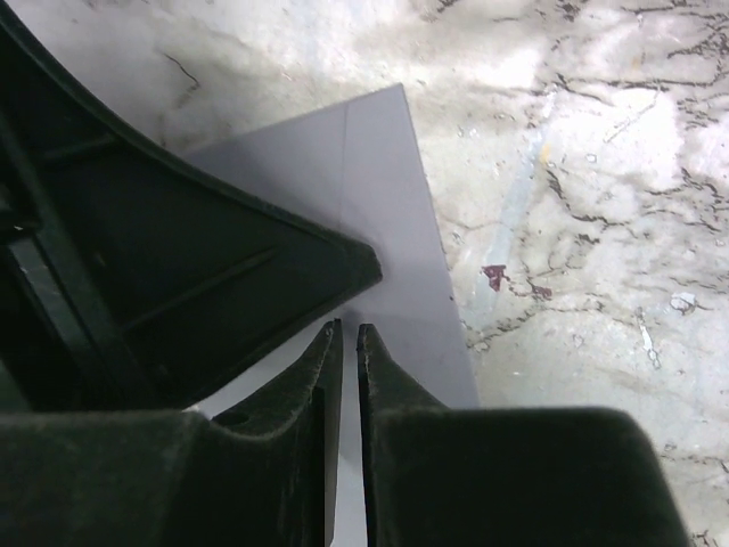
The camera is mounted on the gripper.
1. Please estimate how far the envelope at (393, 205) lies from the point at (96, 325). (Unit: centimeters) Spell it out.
nine centimetres
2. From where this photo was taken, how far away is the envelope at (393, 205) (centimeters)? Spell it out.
fifteen centimetres
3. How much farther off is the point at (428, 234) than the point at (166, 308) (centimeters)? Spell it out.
five centimetres
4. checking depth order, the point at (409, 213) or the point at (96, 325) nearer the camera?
the point at (96, 325)
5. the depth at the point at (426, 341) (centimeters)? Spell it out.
sixteen centimetres
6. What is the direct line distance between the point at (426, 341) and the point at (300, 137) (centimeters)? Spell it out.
eight centimetres
